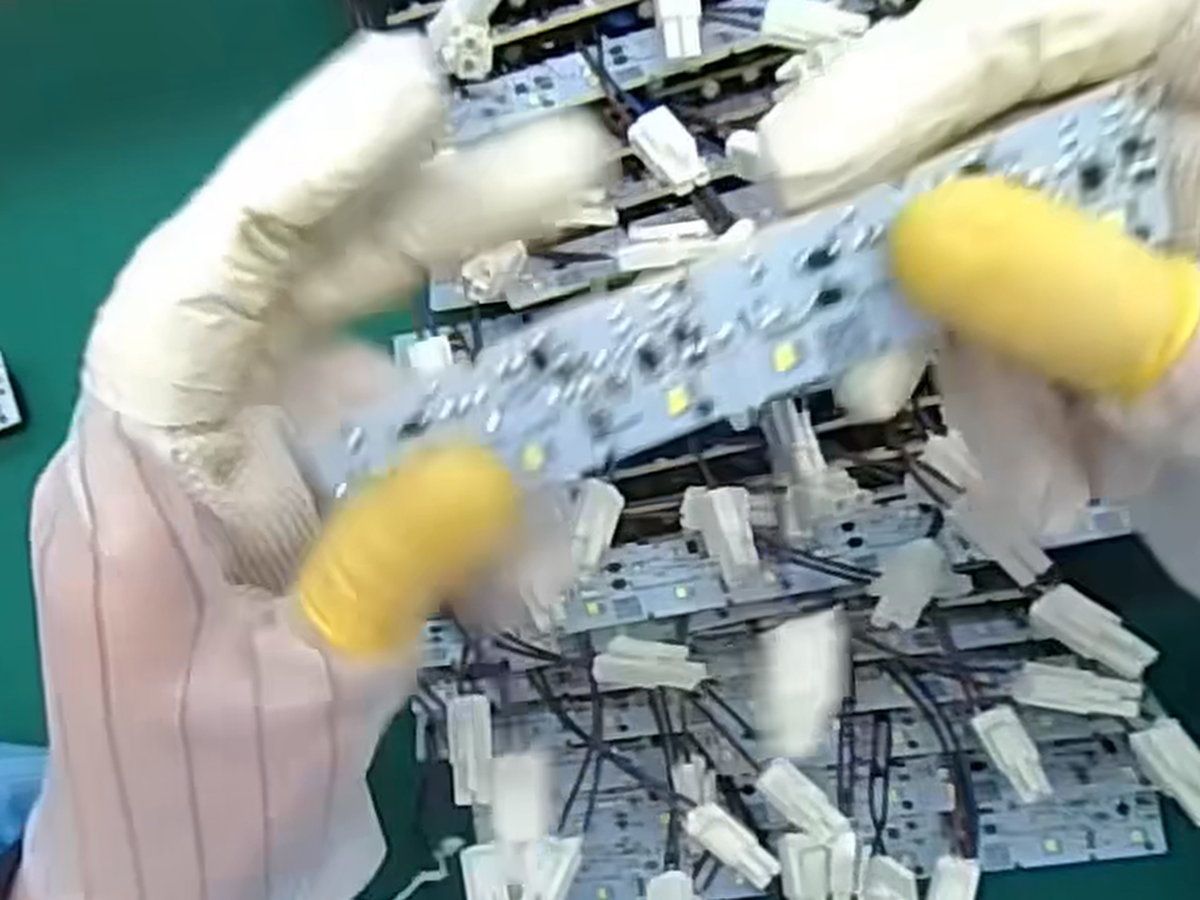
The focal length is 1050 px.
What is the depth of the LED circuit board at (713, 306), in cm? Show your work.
Edge pixels: (332, 497), (1160, 143)
Physical size ≈ 13.4 cm
Size in pixels = √((1160 - 332)² + (497 - 143)²) = 900 px
Depth = focal length · physical size / size in pixels = 1050 · 13.4 / 900 = 15.6 cm
